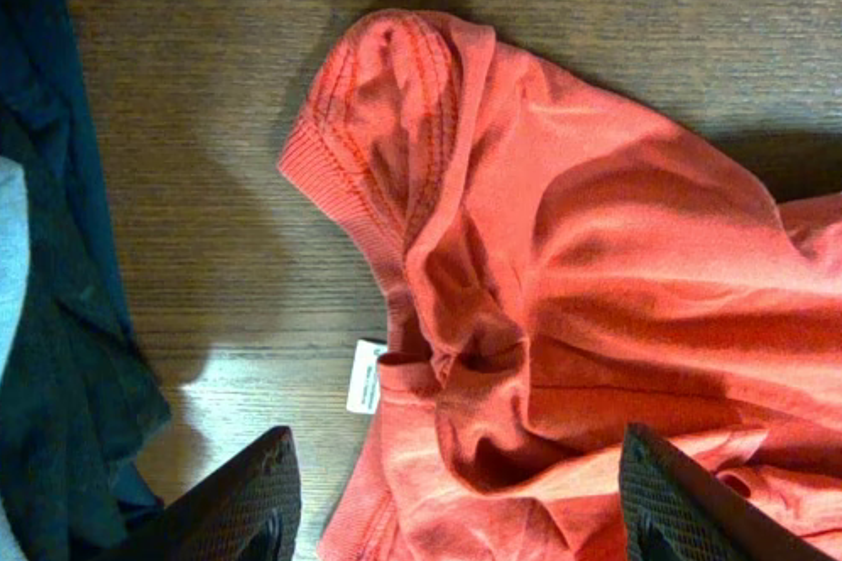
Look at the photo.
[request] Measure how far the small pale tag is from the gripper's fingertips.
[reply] Around 121 mm
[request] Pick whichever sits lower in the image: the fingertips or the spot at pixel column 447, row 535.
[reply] The spot at pixel column 447, row 535
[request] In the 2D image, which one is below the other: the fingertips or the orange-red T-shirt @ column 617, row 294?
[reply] The fingertips
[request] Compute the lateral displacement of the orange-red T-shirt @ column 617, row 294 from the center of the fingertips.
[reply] Right 49 mm
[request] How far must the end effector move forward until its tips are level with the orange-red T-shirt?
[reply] Around 79 mm
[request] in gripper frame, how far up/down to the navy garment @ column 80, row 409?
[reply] Down 33 mm
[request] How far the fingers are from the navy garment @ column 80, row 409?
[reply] Around 122 mm
